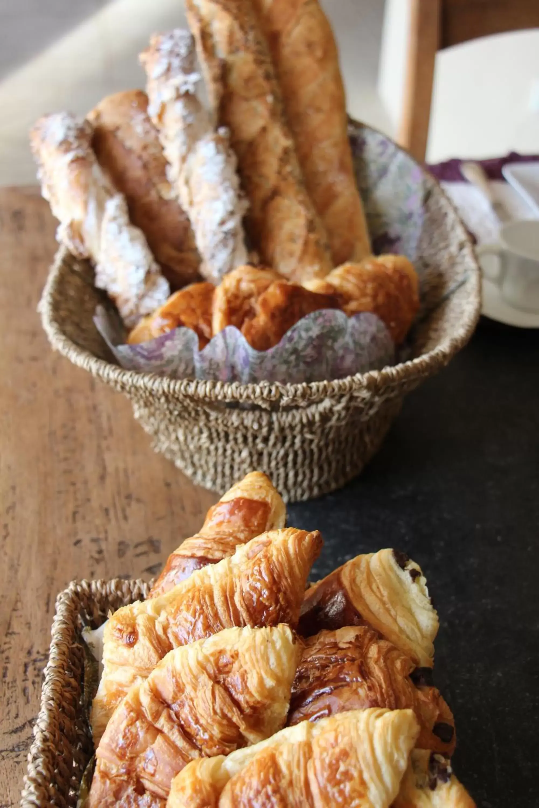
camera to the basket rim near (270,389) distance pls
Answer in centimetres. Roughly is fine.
Roughly 67 cm.
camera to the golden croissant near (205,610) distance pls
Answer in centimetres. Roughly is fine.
Roughly 52 cm.
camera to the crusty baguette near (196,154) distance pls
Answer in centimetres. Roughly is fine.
Roughly 81 cm.
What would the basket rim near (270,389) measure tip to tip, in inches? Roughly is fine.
About 11 in, I think.
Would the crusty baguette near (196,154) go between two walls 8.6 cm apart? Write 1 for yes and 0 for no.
1
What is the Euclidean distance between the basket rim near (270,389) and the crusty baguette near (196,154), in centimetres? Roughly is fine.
approx 23 cm
